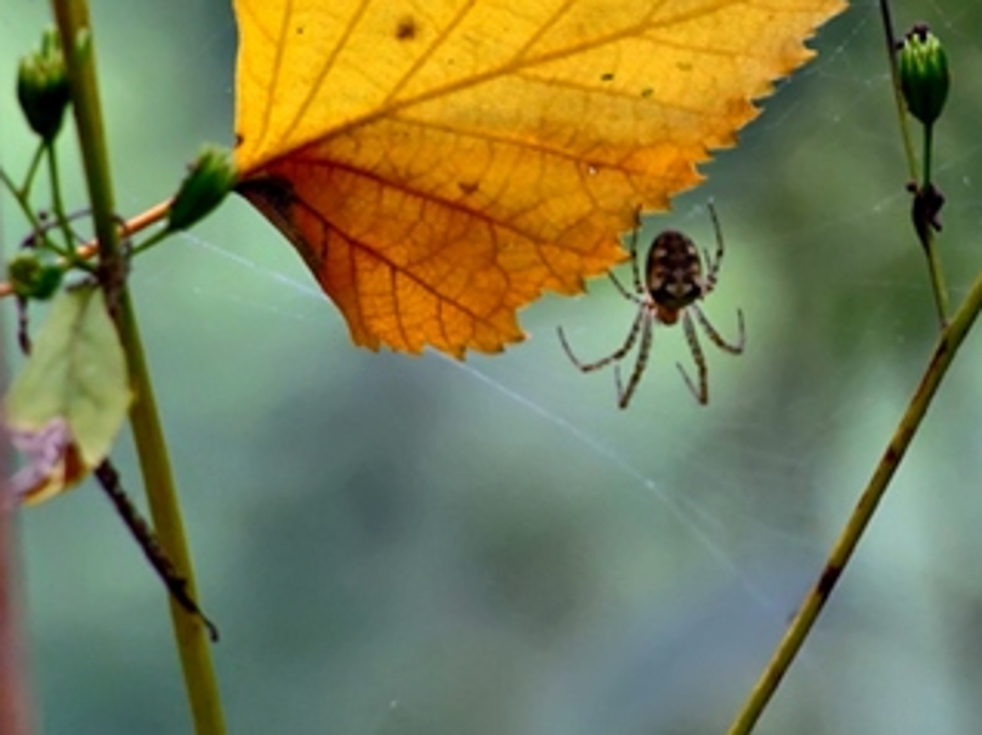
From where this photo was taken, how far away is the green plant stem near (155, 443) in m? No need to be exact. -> 0.21 metres
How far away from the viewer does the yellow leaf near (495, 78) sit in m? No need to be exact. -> 0.23 metres
